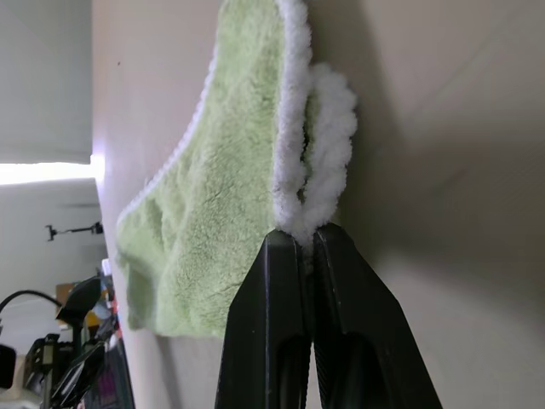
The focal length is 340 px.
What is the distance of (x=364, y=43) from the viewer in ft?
0.314

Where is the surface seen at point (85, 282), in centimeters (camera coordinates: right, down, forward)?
(-18.7, 8.0, 34.3)

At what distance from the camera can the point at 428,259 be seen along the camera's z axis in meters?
0.089

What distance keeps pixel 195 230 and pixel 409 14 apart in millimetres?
105

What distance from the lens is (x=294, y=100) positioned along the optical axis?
0.300 ft

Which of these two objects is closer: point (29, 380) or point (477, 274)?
point (477, 274)

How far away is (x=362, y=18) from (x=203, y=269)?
10.8cm

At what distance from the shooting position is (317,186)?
0.291 feet

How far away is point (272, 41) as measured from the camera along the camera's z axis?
0.106m

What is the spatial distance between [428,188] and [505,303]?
3.2 centimetres

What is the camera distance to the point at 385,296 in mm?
66

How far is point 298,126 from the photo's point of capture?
0.091 m

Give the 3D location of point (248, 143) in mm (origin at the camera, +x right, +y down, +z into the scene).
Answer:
(-7, -21, 115)

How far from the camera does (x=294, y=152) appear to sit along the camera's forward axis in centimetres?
9.0

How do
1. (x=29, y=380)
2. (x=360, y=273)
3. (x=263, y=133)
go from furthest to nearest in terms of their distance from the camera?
(x=29, y=380), (x=263, y=133), (x=360, y=273)

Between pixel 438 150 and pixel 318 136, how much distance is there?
3.0cm

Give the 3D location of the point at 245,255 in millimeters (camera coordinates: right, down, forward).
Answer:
(-8, 18, 117)

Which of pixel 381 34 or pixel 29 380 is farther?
pixel 29 380

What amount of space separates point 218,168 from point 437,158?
7.4 cm

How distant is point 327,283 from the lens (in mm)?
69

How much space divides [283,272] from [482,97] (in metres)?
0.059

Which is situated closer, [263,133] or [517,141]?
[517,141]

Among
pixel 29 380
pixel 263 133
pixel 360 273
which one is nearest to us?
pixel 360 273
